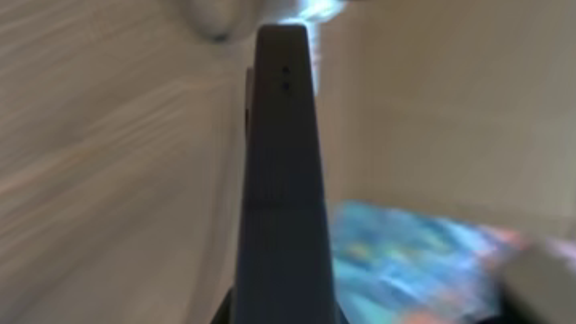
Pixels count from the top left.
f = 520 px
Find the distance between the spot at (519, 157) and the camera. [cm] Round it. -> 94 centimeters
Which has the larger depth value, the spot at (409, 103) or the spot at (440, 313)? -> the spot at (440, 313)
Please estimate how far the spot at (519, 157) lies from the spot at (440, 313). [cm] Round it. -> 41 centimeters
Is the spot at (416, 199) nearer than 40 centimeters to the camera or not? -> no
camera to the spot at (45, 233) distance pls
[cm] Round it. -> 29 centimeters
